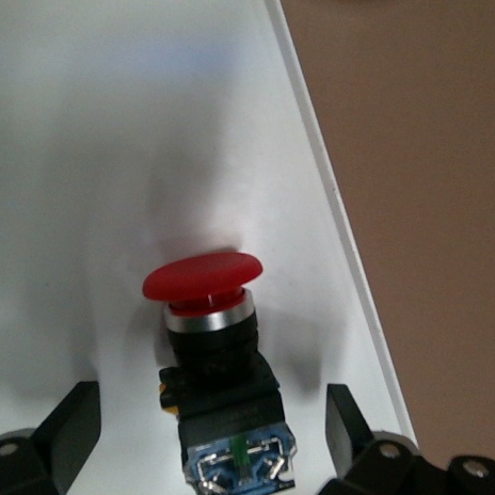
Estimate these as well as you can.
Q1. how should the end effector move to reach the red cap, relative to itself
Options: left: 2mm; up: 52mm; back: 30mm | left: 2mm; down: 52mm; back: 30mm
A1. left: 2mm; up: 52mm; back: 30mm

